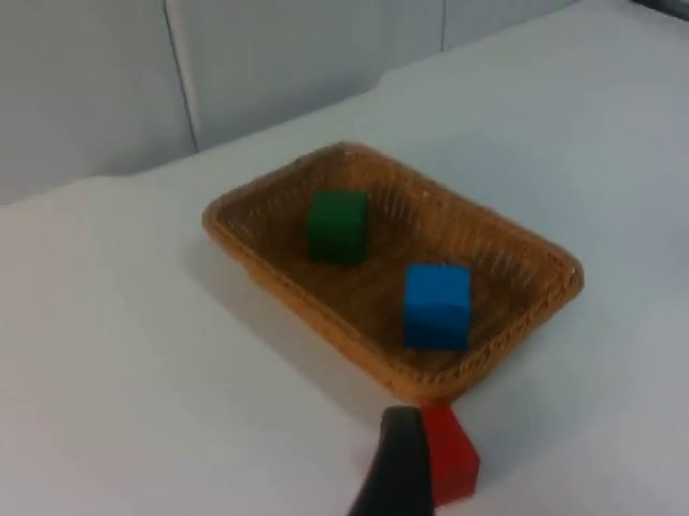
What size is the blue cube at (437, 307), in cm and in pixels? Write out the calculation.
Actual size: about 6.7 cm
Opposite edges: (437, 266), (437, 349)
Apparent size = 349 - 266 = 83 px
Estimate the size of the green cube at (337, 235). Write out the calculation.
Actual size: about 6.6 cm
Opposite edges: (337, 190), (337, 262)
Apparent size = 262 - 190 = 72 px
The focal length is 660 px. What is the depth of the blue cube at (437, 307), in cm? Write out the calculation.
Depth = focal length * actual size / apparent size = 660 * 6.7 / 83 = 53.3 cm
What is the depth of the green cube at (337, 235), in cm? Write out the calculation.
Depth = focal length * actual size / apparent size = 660 * 6.6 / 72 = 60.5 cm
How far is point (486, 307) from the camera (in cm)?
56.4
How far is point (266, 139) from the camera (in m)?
0.80
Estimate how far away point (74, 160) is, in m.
0.72
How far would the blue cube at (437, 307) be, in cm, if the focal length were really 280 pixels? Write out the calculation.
Depth = focal length * actual size / apparent size = 280 * 6.7 / 83 = 22.6 cm
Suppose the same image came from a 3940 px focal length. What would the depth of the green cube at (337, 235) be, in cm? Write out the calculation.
Depth = focal length * actual size / apparent size = 3940 * 6.6 / 72 = 361.2 cm
